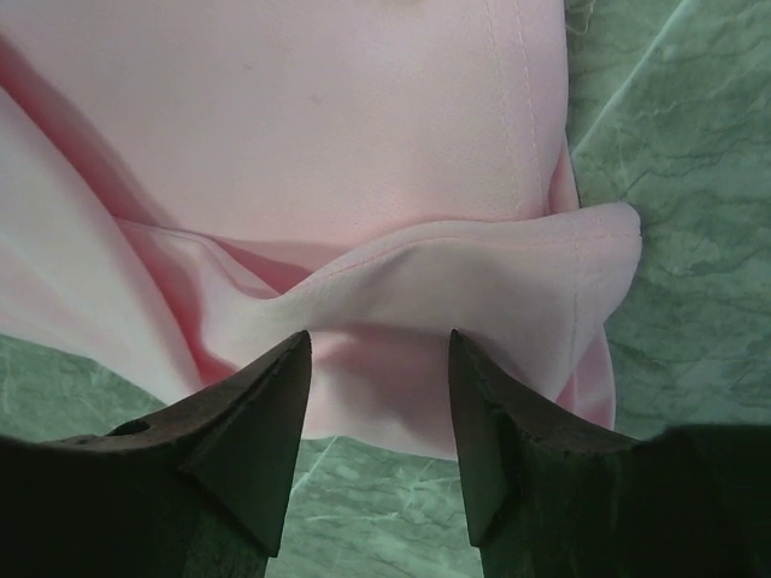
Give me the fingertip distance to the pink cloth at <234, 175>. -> Around 2.9 in to the pink cloth at <234, 175>.
